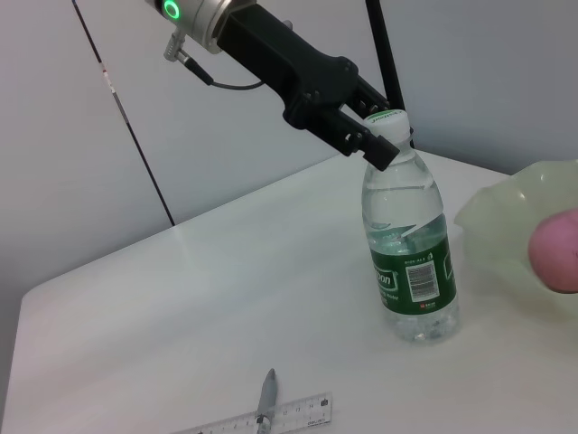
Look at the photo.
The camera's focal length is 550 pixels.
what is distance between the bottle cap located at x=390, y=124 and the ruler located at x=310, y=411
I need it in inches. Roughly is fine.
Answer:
8 in
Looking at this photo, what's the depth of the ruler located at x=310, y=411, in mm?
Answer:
398 mm
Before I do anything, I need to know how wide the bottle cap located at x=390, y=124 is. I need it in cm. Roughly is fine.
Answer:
3 cm
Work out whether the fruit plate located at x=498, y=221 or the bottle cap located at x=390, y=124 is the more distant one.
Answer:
the fruit plate
